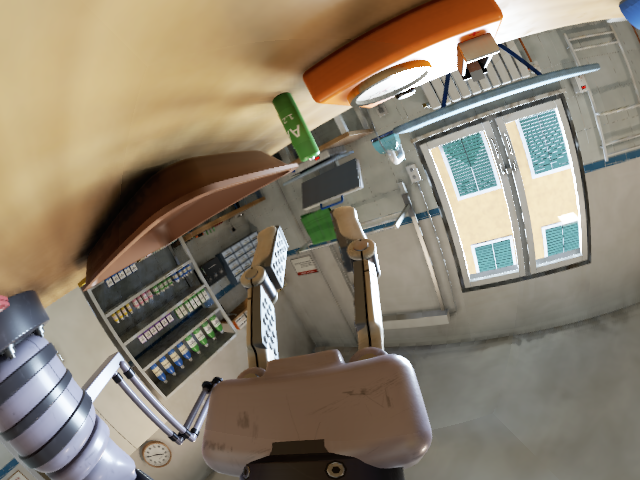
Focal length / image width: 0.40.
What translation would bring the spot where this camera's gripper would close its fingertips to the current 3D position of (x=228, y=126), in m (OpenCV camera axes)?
(-0.060, -0.084, 0.035)

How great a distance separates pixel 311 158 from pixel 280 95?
0.049 meters

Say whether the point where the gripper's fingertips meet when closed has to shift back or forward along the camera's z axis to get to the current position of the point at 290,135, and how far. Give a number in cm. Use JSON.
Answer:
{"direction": "forward", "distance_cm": 2.9}

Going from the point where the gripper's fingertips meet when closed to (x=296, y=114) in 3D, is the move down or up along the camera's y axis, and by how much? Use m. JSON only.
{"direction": "up", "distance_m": 0.085}

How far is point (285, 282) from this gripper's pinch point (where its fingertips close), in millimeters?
3032

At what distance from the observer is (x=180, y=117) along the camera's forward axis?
11.1 centimetres

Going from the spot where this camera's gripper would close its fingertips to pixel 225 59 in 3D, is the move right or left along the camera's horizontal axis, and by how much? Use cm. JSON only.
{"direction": "left", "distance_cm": 3.4}

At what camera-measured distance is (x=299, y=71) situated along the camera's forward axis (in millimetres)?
128

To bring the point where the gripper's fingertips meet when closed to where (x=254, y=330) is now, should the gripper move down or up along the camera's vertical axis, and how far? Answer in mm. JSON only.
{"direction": "down", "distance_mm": 29}

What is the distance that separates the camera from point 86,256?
9.97 inches

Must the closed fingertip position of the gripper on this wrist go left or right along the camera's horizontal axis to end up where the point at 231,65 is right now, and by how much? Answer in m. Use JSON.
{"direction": "left", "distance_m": 0.033}

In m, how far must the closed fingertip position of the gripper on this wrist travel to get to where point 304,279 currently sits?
2.927

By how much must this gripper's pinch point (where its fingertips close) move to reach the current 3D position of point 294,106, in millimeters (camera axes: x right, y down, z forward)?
(-11, -91, 25)

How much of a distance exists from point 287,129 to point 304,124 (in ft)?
0.038

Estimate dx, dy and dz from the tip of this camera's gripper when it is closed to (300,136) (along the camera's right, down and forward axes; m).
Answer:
(-0.007, -0.069, 0.027)

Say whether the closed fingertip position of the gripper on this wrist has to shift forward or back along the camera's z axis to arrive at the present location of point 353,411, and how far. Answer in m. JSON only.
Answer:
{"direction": "back", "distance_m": 0.085}

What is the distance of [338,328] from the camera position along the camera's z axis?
3104 mm

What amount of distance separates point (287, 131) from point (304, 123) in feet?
0.041

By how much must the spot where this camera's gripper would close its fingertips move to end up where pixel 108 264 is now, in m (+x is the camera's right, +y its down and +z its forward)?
(-0.190, 0.020, 0.050)

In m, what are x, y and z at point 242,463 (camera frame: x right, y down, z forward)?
(-0.017, 0.048, 0.039)
